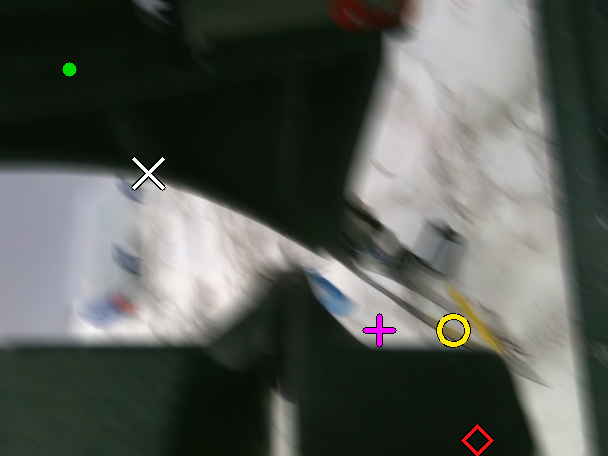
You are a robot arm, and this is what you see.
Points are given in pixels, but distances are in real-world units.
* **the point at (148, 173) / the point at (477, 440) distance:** 81 mm
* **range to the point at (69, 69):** 64 mm
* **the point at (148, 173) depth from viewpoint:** 85 mm
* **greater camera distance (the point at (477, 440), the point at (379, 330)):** The point at (379, 330)
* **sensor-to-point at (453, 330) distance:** 292 mm
